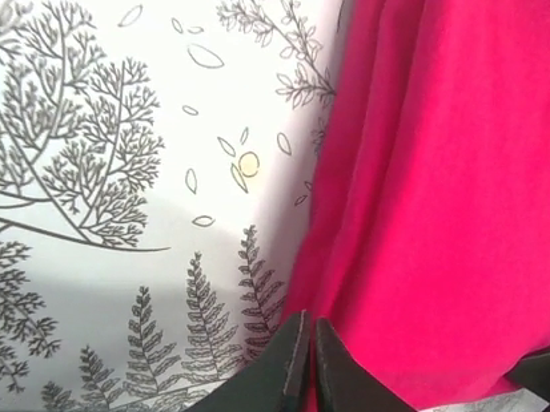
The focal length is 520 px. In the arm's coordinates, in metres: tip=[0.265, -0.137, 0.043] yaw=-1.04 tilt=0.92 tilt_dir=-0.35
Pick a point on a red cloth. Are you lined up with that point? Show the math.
Red cloth: at (508, 73)
Where the gripper would land if it went straight down: (249, 301)
Offset right in the image ~ 0.109 m
Offset up in the image ~ 0.069 m
Image right, in the arm's axes = (cos(yaw), sin(yaw)) = (cos(-1.04), sin(-1.04)) = (0.506, -0.862)
Image up, in the arm's axes = (-sin(yaw), cos(yaw)) = (0.862, 0.506)
Move = offset right * image right + offset up * image up = 0.109 * (0.506, -0.862) + 0.069 * (0.862, 0.506) = (0.115, -0.059) m
Target = tip + move = (0.265, -0.137) + (0.115, -0.059) = (0.380, -0.196) m
Length of the move = sqrt(0.115**2 + (-0.059)**2) = 0.129 m
Lined up (within 0.02 m)? 0.129 >= 0.02, so no
